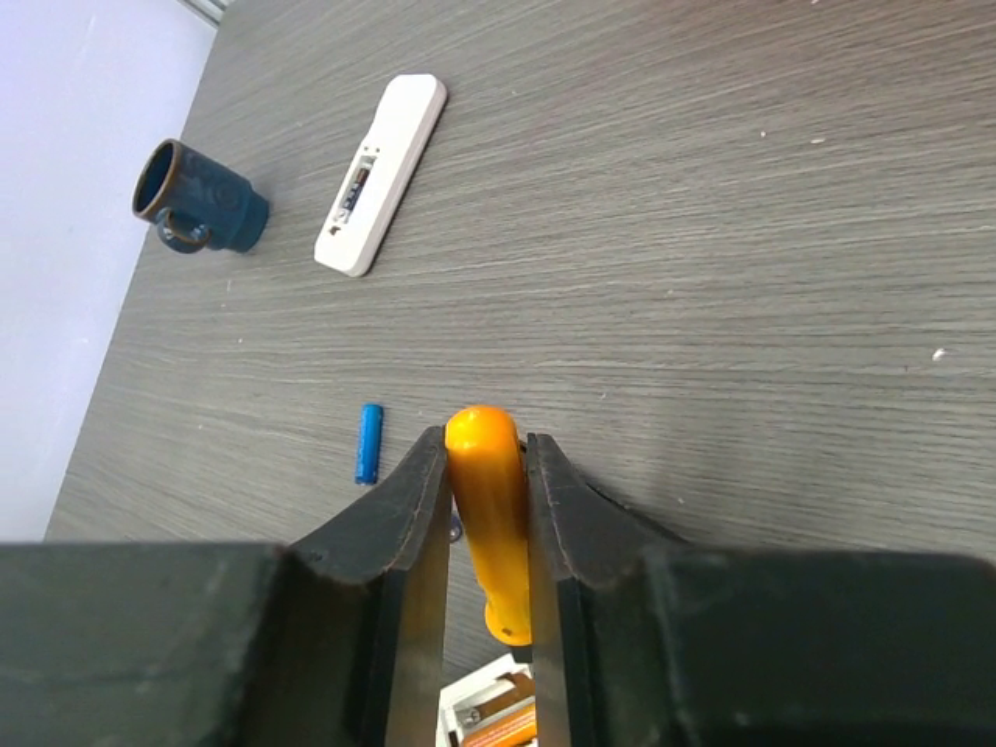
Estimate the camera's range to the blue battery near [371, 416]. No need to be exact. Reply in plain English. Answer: The blue battery near [371, 416] has a depth from the camera of 32 centimeters.
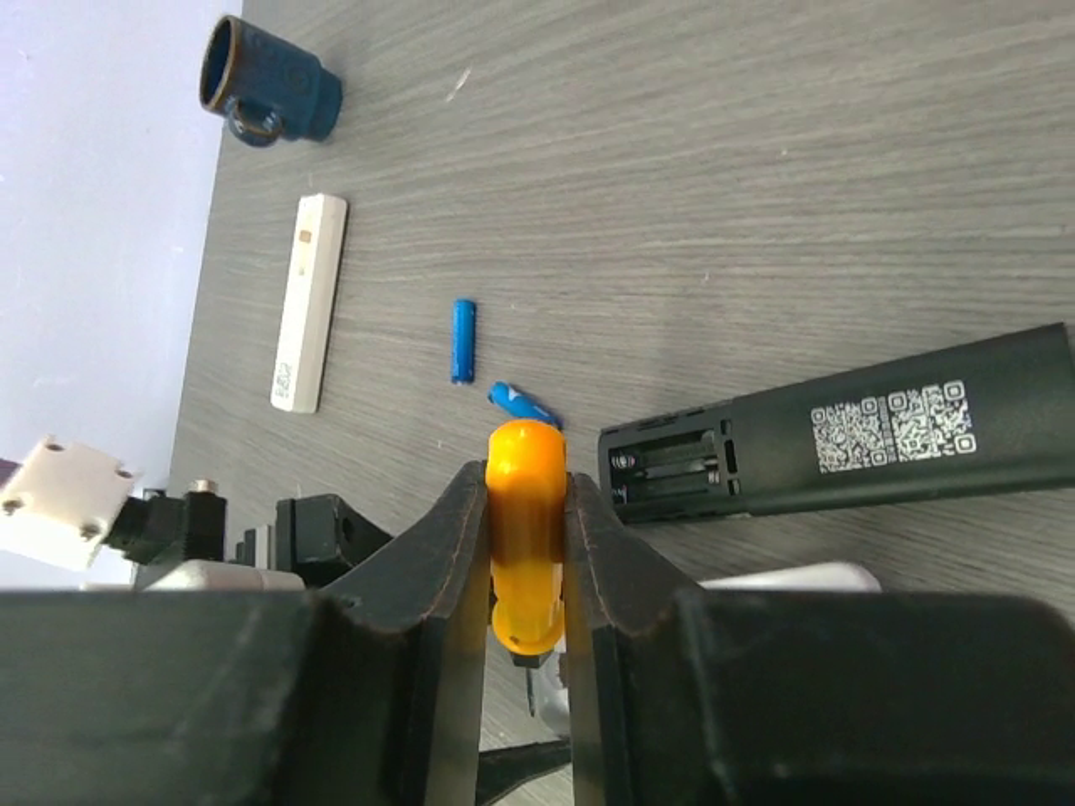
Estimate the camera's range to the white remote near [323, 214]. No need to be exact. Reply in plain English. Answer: The white remote near [323, 214] has a depth from the camera of 44 centimeters.
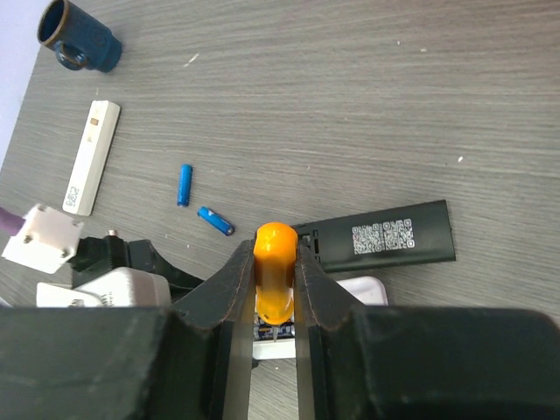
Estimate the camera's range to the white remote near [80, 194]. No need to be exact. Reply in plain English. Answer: The white remote near [80, 194] has a depth from the camera of 42 centimeters.
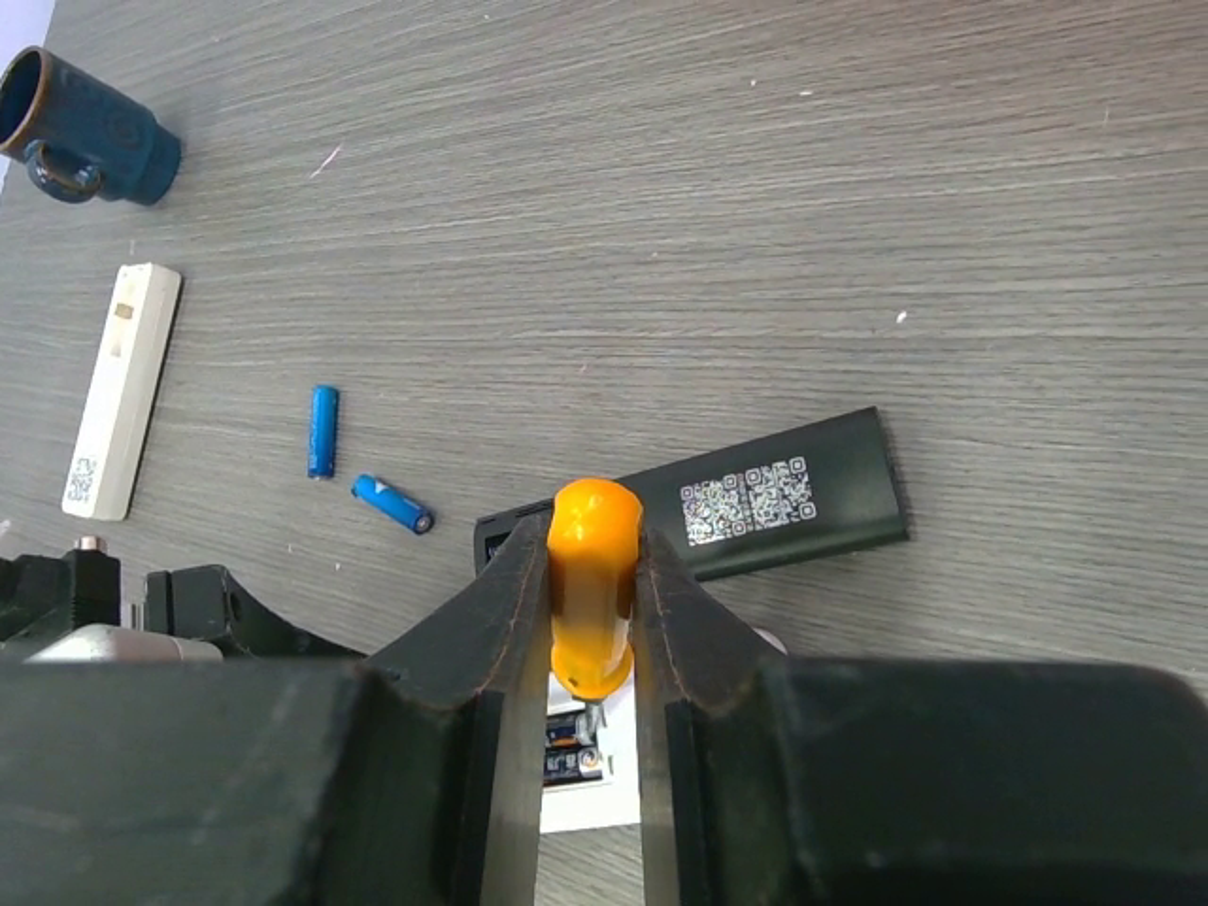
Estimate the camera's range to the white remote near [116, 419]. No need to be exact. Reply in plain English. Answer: The white remote near [116, 419] has a depth from the camera of 41 centimeters.
